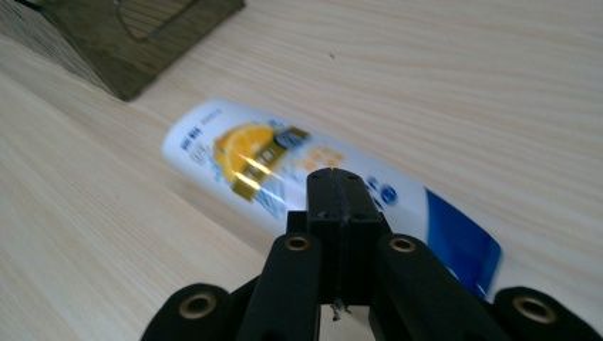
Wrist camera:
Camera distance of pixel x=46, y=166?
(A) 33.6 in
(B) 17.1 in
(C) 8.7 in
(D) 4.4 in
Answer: C
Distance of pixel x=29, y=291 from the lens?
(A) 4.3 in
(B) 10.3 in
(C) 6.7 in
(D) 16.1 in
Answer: C
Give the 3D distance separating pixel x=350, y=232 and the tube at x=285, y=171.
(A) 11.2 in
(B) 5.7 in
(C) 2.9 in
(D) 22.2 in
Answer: C
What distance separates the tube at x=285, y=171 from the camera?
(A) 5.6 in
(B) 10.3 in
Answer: A
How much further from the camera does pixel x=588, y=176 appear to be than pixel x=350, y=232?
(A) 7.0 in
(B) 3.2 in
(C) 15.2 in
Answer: B
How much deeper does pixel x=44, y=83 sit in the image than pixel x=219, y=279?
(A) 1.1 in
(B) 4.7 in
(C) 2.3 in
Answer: B
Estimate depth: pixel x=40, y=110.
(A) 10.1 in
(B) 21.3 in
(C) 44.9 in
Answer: A
